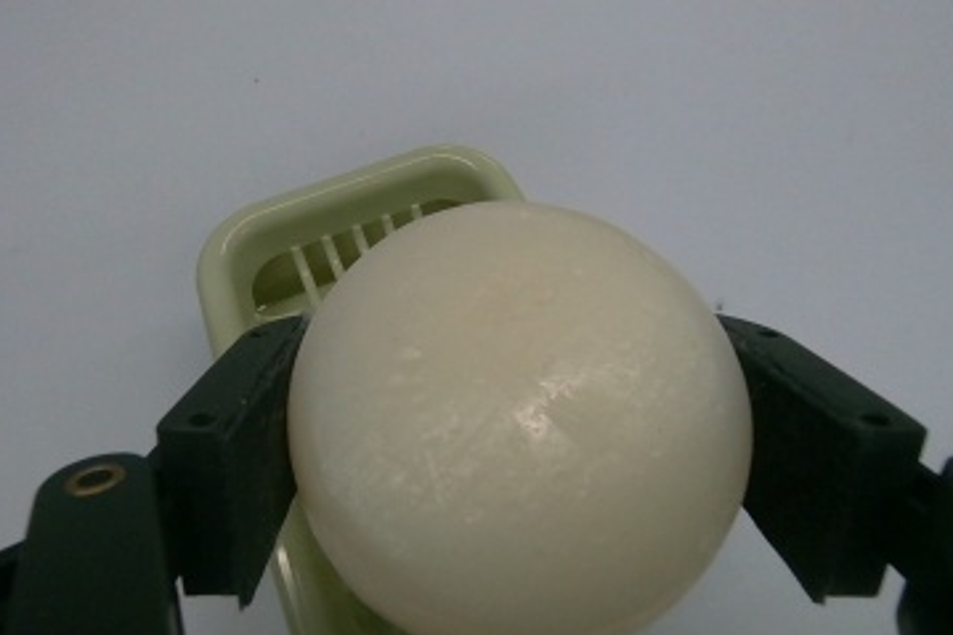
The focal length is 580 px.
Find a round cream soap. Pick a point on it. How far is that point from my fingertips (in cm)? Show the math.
Where the fingertips would meet: at (492, 357), depth ~ 11.4 cm
Round cream soap: at (518, 418), depth ~ 6.8 cm
Ahead = object depth - fingertip depth = 6.8 - 11.4 = -4.6 cm
Right of the fingertips ~ -0.1 cm
Down from the fingertips ~ 0.4 cm
Straight-line distance = sqrt(ahead**2 + right**2 + down**2) = sqrt((-4.6)**2 + (-0.1)**2 + 0.4**2) = 4.6 cm
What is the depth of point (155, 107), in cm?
21.0
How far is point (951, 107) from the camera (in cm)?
20.5
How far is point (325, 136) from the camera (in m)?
0.202
